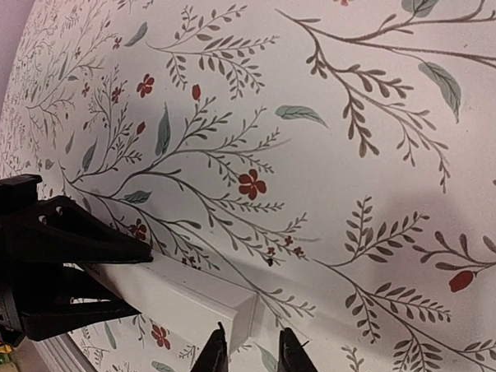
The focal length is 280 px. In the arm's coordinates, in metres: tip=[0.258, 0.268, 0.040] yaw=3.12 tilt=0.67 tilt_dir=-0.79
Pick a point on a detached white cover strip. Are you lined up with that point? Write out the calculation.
Detached white cover strip: at (183, 298)
Where the gripper would land, going straight down: (287, 307)
Error right in the picture ≈ -0.038 m
Error up in the picture ≈ 0.007 m
Picture right, in the arm's axes = (cos(yaw), sin(yaw)) = (cos(3.12), sin(3.12)) = (-1.000, 0.022)
Picture up, in the arm's axes = (-sin(yaw), cos(yaw)) = (-0.022, -1.000)
Move = error right × picture right + error up × picture up = -0.038 × (-1.000, 0.022) + 0.007 × (-0.022, -1.000) = (0.038, -0.008) m
Goal = tip + move = (0.258, 0.268) + (0.038, -0.008) = (0.296, 0.260) m
Distance to move = √(0.038² + (-0.008)²) = 0.039 m
Lined up (within 0.02 m)? 0.039 ≥ 0.02, so no
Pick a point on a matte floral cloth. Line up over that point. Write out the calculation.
Matte floral cloth: at (308, 150)
Where the gripper would land, going straight down: (287, 307)
Error right in the picture ≈ 0.010 m
Error up in the picture ≈ 0.071 m
Picture right, in the arm's axes = (cos(yaw), sin(yaw)) = (cos(3.12), sin(3.12)) = (-1.000, 0.022)
Picture up, in the arm's axes = (-sin(yaw), cos(yaw)) = (-0.022, -1.000)
Move = error right × picture right + error up × picture up = 0.010 × (-1.000, 0.022) + 0.071 × (-0.022, -1.000) = (-0.012, -0.071) m
Goal = tip + move = (0.258, 0.268) + (-0.012, -0.071) = (0.246, 0.197) m
Distance to move = √((-0.012)² + (-0.071)²) = 0.072 m
Lined up already (within 0.02 m)? 0.072 ≥ 0.02, so no
